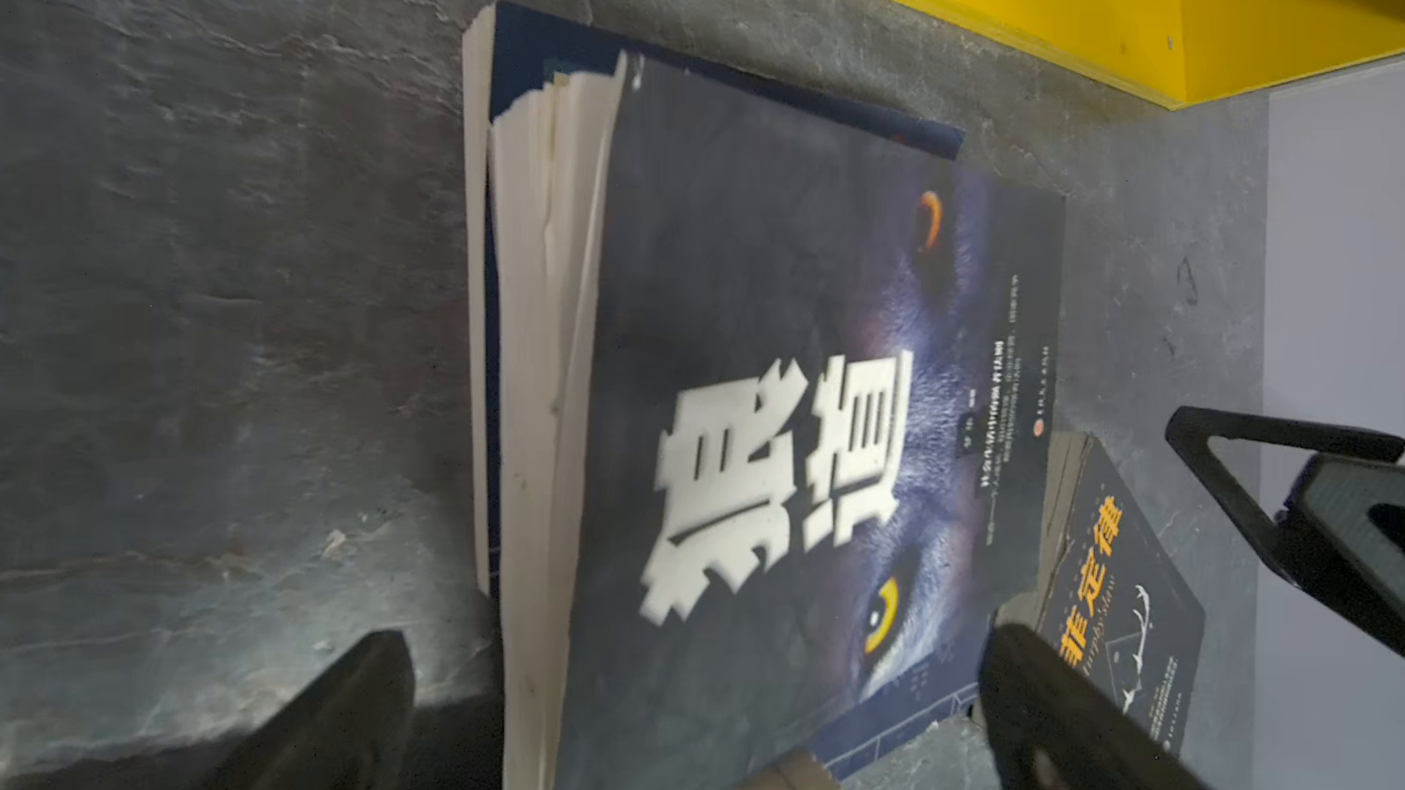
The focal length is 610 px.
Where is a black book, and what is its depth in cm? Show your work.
Position in the image: (778, 297)
Edges: (766, 94), (789, 749)
Size in pixels = √((789 − 766)² + (749 − 94)²) = 655 px
True size ≈ 15.5 cm
Depth = focal length × true size / size in pixels = 610 × 15.5 / 655 = 14.4 cm
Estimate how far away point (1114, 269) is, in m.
0.393
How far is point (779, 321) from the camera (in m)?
0.135
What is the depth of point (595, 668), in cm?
11.6
